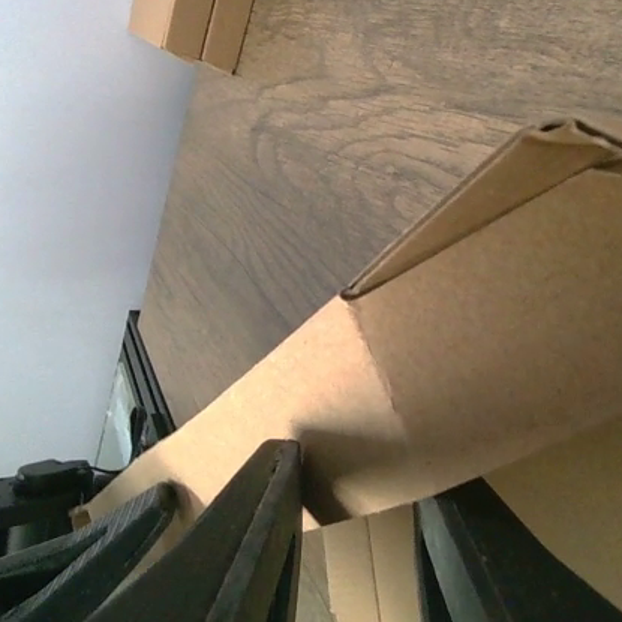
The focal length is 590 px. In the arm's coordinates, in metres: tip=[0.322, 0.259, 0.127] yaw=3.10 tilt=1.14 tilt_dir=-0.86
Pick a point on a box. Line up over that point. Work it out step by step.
Box: pixel (552, 300)
Where the gripper would land: (357, 473)
Error right in the image: about 0.041 m
Error up in the image: about 0.021 m
Image right, in the arm's axes = (cos(yaw), sin(yaw)) = (cos(3.10), sin(3.10)) = (-0.999, 0.042)
Image up, in the arm's axes = (-sin(yaw), cos(yaw)) = (-0.042, -0.999)
Move = error right * image right + error up * image up = 0.041 * (-0.999, 0.042) + 0.021 * (-0.042, -0.999) = (-0.042, -0.019) m
New position = tip + move = (0.322, 0.259) + (-0.042, -0.019) = (0.280, 0.240) m
Length of the move = sqrt((-0.042)^2 + (-0.019)^2) = 0.046 m
Lined up already (within 0.02 m)? 0.046 >= 0.02, so no
